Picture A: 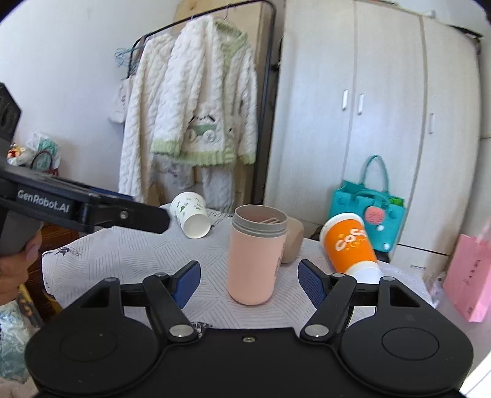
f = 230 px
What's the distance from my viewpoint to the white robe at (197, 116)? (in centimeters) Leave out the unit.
77.3

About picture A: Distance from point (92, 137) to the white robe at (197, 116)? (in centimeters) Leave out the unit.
85.9

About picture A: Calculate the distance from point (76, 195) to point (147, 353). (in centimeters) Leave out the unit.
8.7

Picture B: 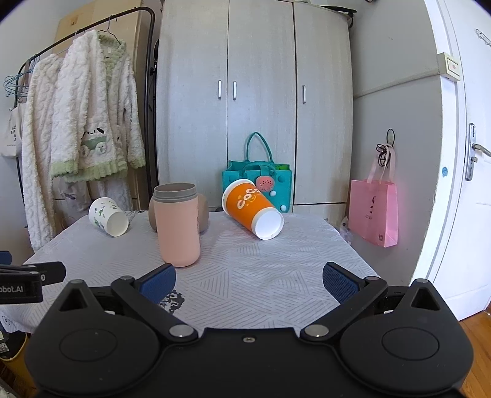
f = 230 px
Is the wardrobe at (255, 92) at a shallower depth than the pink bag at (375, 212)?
no

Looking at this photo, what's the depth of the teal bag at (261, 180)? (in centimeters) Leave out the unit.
93.2

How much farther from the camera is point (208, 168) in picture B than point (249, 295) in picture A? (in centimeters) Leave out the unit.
84.9

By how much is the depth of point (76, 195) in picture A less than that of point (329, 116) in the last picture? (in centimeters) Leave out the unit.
100.9

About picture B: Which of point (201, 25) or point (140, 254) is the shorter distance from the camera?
point (140, 254)

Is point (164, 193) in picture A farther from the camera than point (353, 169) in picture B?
yes

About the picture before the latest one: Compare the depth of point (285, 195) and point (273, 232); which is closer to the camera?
point (273, 232)

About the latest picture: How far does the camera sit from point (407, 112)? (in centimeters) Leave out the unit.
69.0

